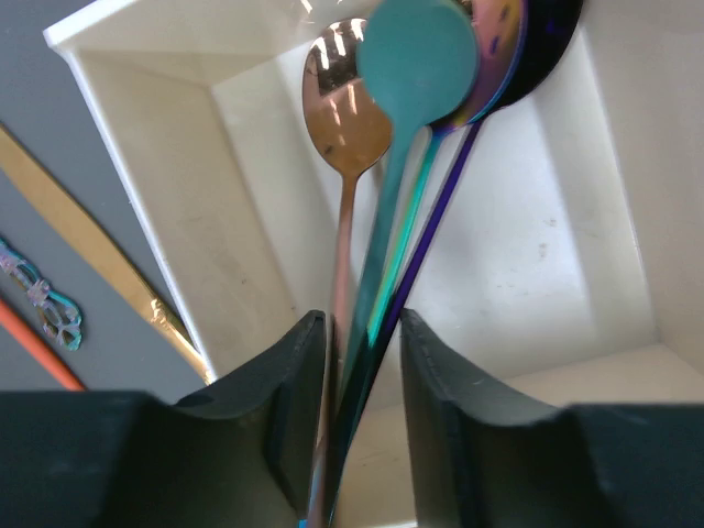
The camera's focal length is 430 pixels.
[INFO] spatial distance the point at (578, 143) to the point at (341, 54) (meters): 0.092
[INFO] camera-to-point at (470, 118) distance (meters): 0.139
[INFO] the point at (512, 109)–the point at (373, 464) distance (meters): 0.141
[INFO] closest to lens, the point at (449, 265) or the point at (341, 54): point at (341, 54)
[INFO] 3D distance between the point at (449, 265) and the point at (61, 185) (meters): 0.183
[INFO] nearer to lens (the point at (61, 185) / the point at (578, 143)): point at (578, 143)
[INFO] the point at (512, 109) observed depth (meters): 0.159
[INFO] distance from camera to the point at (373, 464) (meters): 0.158
